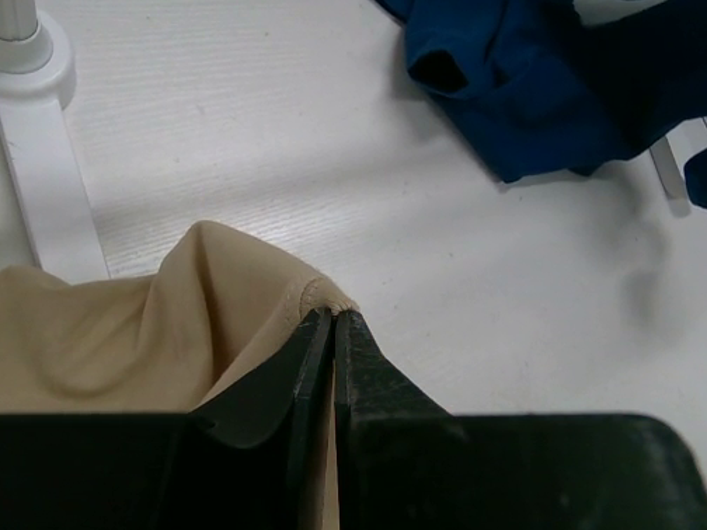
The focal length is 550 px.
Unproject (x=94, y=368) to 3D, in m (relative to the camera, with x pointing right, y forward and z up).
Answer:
(-0.117, 0.248, -0.047)

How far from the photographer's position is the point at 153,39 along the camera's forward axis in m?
0.336

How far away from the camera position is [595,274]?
1.441 ft

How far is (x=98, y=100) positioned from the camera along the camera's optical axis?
0.313 metres

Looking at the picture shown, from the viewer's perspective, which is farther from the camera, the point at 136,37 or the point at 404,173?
the point at 404,173

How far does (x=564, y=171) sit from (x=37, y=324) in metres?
0.396

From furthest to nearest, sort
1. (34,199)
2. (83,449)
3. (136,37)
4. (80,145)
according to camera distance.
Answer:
1. (136,37)
2. (80,145)
3. (34,199)
4. (83,449)

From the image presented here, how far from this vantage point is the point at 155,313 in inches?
9.68

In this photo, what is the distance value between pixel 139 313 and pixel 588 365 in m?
0.321

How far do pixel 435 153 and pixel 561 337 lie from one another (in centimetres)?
16.6

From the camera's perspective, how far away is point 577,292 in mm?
426

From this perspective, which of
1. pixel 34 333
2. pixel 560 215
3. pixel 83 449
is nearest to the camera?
pixel 83 449

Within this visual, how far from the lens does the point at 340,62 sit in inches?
15.38

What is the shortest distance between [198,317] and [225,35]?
213 millimetres

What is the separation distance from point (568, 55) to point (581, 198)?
0.122 metres

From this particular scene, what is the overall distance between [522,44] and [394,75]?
115 millimetres

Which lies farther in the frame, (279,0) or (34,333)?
(279,0)

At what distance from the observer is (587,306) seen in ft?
1.397

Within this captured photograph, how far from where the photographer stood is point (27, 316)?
0.237 metres

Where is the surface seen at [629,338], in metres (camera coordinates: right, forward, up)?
(0.220, 0.436, -0.059)

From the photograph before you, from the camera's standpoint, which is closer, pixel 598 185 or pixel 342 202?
pixel 342 202

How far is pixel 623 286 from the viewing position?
17.65 inches

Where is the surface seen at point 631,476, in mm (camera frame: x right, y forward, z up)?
(16, 32, -12)
